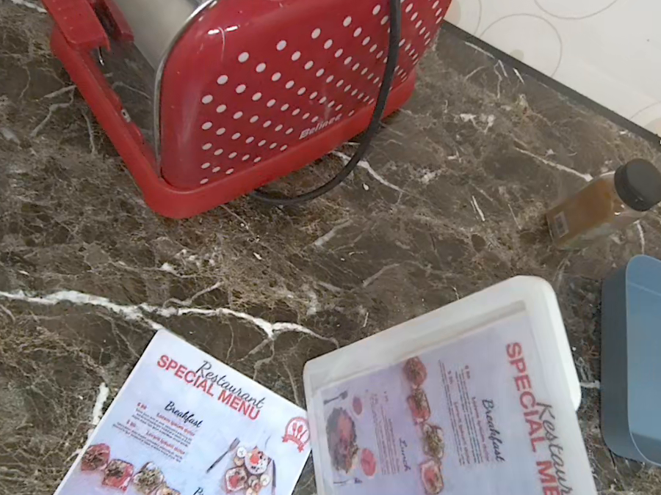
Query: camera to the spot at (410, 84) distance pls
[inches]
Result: It's about 18.8in away.
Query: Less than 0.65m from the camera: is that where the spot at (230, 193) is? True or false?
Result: True.
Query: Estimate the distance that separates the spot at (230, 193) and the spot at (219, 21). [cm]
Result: My estimate is 15.9cm.
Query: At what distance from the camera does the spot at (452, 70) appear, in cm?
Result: About 54.0cm from the camera.
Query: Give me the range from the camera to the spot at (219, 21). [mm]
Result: Around 255mm.
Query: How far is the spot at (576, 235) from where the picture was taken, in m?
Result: It's roughly 0.466m from the lens.
